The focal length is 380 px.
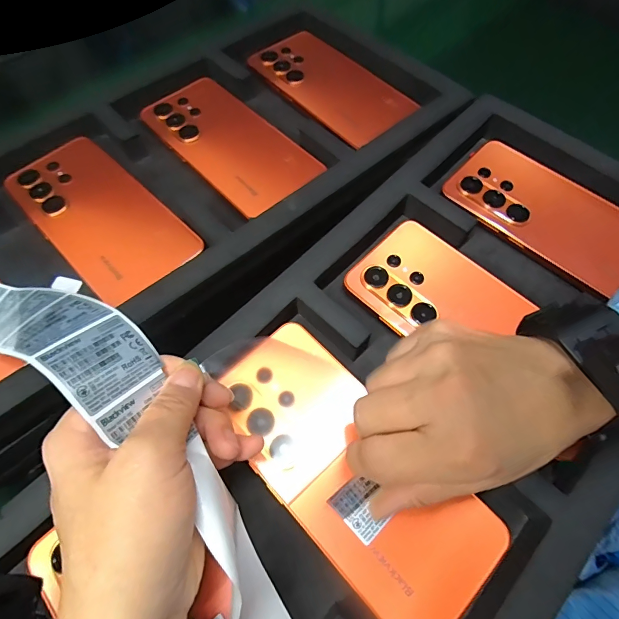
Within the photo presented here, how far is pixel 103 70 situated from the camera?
1975 mm

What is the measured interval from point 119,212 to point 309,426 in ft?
0.693

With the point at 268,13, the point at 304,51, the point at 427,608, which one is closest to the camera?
the point at 427,608

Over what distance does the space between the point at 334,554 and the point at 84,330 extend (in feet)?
0.538

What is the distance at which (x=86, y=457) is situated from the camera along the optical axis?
14.0 centimetres

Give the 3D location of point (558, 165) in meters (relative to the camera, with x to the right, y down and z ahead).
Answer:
(0.195, -0.112, 0.300)

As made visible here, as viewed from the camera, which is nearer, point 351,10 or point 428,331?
point 428,331

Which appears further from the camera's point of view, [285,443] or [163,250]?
[163,250]

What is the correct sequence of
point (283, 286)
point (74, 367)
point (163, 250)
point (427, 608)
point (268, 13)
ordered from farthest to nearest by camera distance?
point (268, 13), point (163, 250), point (283, 286), point (427, 608), point (74, 367)

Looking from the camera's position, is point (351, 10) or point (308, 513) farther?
point (351, 10)

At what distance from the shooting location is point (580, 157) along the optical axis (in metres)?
0.292

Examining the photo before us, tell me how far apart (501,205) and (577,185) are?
6.7 cm

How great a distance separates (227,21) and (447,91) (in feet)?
5.718

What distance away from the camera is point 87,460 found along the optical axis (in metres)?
0.140

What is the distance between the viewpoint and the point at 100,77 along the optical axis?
1.912 meters

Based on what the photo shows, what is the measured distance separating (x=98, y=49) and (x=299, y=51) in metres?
2.080

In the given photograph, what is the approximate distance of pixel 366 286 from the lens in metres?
0.260

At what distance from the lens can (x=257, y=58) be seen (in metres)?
0.366

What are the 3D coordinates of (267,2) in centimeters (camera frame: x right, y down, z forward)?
(-15.6, -113.6, 141.7)

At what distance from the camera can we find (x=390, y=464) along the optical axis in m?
0.163

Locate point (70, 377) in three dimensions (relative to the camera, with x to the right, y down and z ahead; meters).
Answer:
(-0.098, 0.028, 0.157)

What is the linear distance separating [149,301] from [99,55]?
89.52 inches

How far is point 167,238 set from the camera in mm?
275
